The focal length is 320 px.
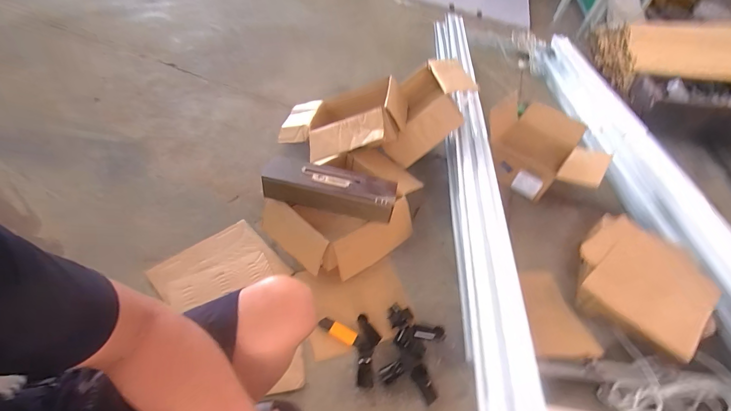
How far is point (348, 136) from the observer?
1123 millimetres

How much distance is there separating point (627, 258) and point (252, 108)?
1514 mm

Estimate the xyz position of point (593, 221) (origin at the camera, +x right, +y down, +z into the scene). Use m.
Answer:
(0.858, 0.059, 1.217)

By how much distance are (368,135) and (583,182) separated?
84.2 centimetres

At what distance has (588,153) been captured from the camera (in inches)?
51.63

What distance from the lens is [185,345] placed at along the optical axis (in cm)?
37.9

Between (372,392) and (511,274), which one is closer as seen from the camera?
(372,392)

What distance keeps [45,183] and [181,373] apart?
1121 mm

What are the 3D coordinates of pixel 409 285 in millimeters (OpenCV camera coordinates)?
(136, 247, 1004)

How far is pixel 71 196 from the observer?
107.1 cm

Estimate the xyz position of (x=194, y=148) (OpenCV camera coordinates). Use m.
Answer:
(-0.714, -0.239, 1.350)

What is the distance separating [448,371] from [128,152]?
57.54 inches

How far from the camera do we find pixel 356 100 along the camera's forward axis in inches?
57.10

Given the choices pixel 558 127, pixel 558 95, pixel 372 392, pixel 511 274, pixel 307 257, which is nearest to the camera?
pixel 372 392

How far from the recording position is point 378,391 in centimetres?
75.6

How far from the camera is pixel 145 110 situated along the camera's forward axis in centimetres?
148.6

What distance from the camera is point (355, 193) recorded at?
0.897m

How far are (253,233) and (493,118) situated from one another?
3.730 ft

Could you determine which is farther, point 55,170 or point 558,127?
point 558,127

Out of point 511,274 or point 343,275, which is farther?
point 343,275

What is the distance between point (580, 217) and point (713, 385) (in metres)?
0.586

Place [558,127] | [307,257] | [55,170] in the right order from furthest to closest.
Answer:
[558,127] → [55,170] → [307,257]

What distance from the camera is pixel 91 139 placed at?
134.7 centimetres
